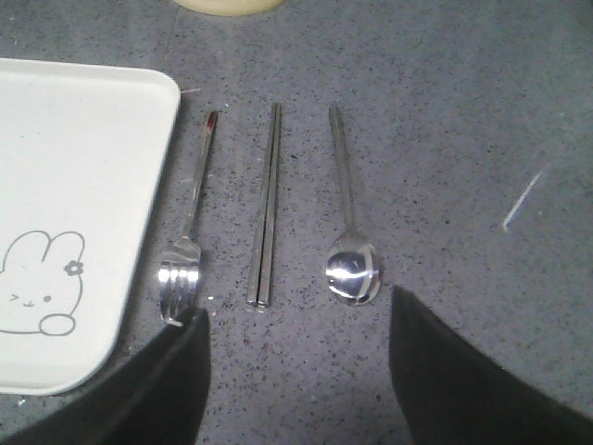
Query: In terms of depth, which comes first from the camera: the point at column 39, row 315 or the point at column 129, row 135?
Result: point at column 39, row 315
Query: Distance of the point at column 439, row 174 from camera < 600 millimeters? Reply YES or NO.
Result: YES
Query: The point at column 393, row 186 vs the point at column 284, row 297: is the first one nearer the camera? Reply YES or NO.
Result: NO
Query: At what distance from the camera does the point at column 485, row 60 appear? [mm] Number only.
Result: 448
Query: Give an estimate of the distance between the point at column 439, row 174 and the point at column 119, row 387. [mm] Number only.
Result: 321
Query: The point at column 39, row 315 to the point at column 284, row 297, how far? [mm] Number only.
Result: 147
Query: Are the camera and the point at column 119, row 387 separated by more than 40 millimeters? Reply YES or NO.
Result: YES
